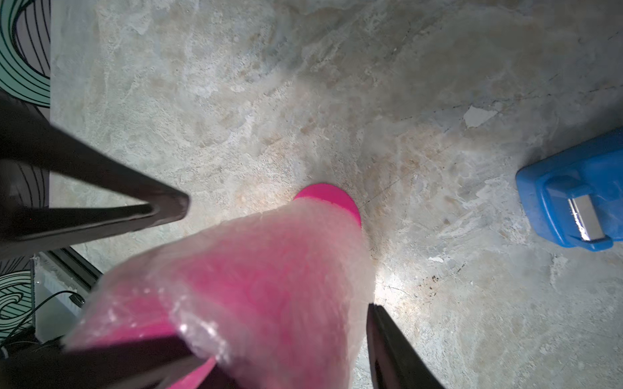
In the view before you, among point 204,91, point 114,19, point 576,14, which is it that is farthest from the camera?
point 114,19

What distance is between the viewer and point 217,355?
2.53 inches

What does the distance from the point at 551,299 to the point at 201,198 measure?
338 millimetres

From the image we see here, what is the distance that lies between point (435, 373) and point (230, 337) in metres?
0.233

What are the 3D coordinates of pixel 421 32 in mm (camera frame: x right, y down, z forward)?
(84, -116, 169)

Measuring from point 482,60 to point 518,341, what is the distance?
209 mm

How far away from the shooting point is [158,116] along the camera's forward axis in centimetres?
27.4

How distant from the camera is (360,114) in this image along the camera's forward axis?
0.638ft

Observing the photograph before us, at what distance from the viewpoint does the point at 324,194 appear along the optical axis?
0.209 meters

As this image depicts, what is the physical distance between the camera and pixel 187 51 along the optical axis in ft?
0.806

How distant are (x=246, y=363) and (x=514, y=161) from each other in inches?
8.08

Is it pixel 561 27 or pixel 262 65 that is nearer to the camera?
pixel 561 27

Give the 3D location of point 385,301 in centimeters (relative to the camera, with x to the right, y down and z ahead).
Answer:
(7.1, 9.4, 21.4)

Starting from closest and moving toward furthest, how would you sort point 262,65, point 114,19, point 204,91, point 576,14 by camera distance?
point 576,14
point 262,65
point 204,91
point 114,19

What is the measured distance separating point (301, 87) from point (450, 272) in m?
0.201

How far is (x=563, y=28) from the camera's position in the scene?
0.467 ft

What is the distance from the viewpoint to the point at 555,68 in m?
0.147

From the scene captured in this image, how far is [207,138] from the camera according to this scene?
0.254 m

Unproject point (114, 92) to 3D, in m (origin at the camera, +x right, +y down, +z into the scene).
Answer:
(-0.258, -0.125, 0.294)

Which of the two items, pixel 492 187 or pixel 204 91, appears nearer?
pixel 492 187

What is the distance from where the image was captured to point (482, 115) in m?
0.165

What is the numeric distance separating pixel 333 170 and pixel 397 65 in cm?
9.5

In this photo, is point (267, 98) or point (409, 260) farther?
point (267, 98)
